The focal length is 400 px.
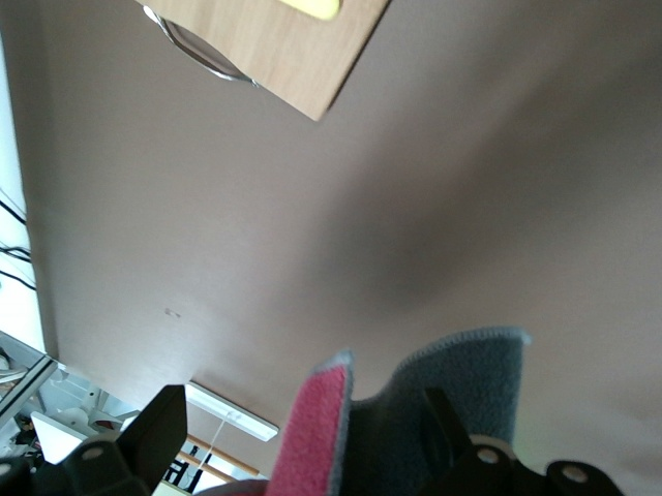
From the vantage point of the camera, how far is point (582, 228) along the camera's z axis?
0.35 meters

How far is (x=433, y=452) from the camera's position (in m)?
0.13

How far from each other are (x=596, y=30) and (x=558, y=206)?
0.14m

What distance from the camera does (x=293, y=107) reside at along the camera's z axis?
0.36 metres

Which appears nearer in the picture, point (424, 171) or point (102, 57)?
point (424, 171)

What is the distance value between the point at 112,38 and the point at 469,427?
0.44 metres

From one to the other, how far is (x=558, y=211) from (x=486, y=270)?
0.315 ft

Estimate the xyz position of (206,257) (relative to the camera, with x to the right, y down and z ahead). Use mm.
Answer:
(-179, 11, 562)

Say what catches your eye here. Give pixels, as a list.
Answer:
- cloth [413,413]

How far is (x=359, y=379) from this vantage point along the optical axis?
0.65 m

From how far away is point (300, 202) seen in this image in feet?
1.44

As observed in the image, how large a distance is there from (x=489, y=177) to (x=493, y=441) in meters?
0.28

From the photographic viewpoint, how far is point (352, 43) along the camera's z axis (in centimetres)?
30.0

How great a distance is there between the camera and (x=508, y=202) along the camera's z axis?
0.36 meters

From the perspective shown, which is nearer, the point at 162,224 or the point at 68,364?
the point at 162,224

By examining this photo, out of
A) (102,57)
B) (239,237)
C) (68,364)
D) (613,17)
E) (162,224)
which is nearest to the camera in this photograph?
(613,17)

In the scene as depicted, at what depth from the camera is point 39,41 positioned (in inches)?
16.02

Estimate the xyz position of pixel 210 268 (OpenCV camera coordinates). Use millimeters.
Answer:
(-177, 27, 576)
